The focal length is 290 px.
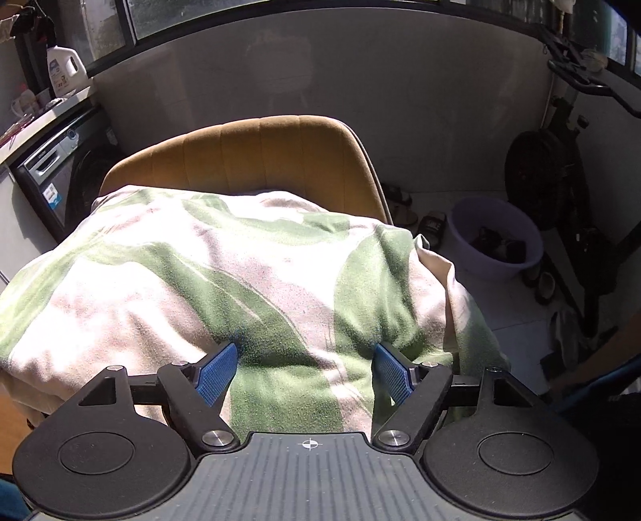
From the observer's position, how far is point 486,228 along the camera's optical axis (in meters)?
1.317

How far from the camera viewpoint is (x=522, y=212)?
3.817ft

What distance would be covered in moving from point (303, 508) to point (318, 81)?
1.438 m

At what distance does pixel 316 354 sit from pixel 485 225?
1518 millimetres

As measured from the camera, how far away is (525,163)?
3.614 ft

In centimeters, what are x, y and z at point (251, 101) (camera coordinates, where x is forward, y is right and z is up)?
(120.2, -24.6, 81.1)

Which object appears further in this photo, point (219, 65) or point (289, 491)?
point (219, 65)

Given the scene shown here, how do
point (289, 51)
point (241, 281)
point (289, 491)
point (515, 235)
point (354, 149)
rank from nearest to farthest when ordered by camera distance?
point (289, 491) → point (241, 281) → point (354, 149) → point (289, 51) → point (515, 235)

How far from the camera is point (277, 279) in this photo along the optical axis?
0.178 meters

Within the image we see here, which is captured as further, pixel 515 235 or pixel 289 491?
pixel 515 235

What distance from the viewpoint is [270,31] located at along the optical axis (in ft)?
3.124

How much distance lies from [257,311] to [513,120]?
177.5cm

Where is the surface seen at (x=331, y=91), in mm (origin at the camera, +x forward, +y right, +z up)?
(1183, 121, 850)

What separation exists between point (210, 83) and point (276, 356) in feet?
4.576

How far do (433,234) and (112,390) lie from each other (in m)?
1.424

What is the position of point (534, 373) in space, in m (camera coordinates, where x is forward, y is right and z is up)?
(0.880, 0.906, -0.380)

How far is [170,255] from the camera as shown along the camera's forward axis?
19.8cm

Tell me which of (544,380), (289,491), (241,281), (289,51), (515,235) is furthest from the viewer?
(515,235)

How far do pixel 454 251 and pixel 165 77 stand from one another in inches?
61.90

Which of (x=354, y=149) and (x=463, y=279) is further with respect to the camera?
(x=463, y=279)

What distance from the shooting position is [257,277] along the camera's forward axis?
0.180 metres

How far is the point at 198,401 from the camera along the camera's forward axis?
72 millimetres

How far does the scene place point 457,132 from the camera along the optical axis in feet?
4.236
